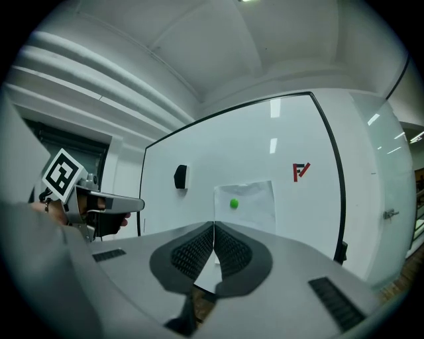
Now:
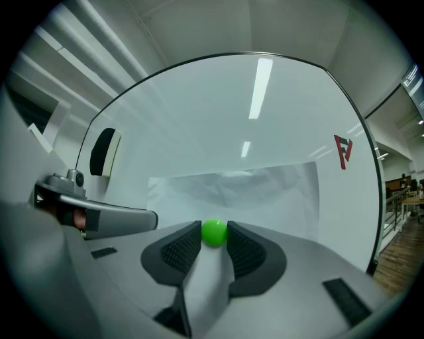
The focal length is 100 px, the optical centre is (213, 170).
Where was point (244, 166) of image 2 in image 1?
[246, 183]
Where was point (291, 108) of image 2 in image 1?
[268, 154]
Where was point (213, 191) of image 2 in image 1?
[236, 191]
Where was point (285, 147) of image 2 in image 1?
[261, 174]
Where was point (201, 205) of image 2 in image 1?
[232, 196]
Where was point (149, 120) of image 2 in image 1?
[205, 161]
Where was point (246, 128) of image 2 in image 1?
[247, 168]
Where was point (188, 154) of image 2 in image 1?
[226, 179]
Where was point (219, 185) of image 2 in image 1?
[238, 189]
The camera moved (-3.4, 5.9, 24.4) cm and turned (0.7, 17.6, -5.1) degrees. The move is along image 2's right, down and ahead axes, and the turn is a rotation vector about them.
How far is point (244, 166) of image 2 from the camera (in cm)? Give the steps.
Same point in image 1: (246, 183)
Lens distortion: small
Corrected for the turn = (246, 183) rotated by (-0.7, -17.6, 5.1) degrees = (213, 185)
Shift in x = 213 - 244 = -31 px
Pixels from centre = 213 - 213 = 0 px
Depth = (focal length * move right - pixels from centre * move ahead) / shift = (100 * (-3.4) - 0 * 24.4) / (-31) = (-340 - 0) / (-31) = -340 / (-31) = 11.0 cm
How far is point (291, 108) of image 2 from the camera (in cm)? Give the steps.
Same point in image 1: (268, 154)
Lens distortion: too large to triangulate
Estimated depth ~ 12.0 cm
